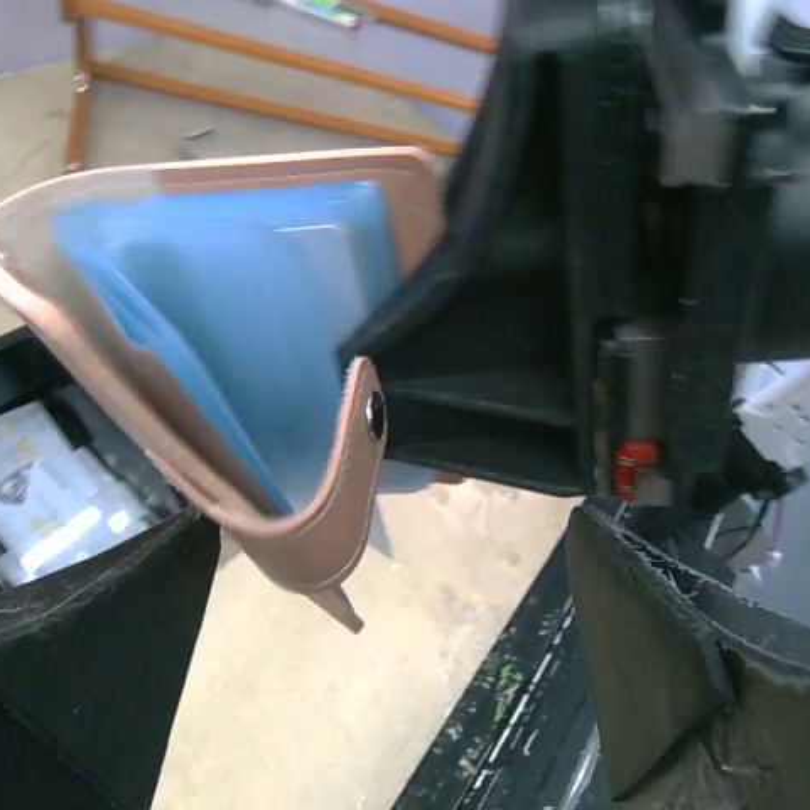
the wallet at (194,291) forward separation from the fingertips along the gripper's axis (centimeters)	3.2
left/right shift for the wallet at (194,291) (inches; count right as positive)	-1.7
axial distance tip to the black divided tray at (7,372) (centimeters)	22.9
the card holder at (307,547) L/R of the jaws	left
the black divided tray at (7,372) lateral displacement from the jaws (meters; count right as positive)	-0.270
